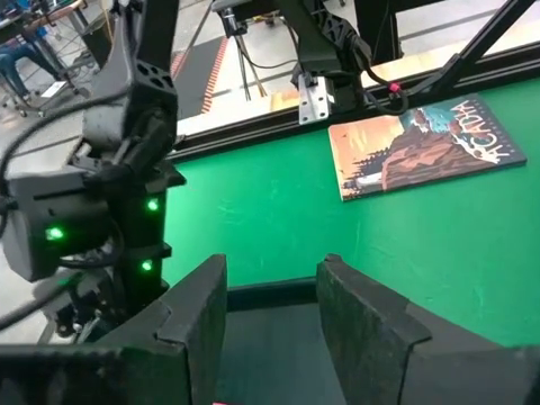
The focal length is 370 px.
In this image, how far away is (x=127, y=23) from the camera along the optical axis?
0.292 m

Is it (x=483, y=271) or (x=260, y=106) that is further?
(x=260, y=106)

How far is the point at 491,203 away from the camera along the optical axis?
42.7 cm

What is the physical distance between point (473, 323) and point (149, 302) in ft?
0.988

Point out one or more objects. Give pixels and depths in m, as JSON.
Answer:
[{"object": "book", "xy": [428, 143], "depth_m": 0.517}]

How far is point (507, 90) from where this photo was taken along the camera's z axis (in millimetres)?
553

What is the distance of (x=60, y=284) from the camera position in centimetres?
30.1

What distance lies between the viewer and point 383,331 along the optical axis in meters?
0.068

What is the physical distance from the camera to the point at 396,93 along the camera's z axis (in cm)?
58.8

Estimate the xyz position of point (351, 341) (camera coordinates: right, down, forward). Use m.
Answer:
(0.018, 0.031, 0.082)

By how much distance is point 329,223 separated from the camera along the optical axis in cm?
47.7

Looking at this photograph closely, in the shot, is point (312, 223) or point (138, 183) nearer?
point (138, 183)

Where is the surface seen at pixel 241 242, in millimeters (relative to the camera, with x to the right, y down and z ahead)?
(-40, 55, 500)

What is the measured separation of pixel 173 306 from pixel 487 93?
2.036 ft

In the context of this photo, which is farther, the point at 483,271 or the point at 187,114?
the point at 187,114

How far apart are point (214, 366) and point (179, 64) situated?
3.883 metres

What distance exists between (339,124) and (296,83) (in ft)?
0.613

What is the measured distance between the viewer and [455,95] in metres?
0.576
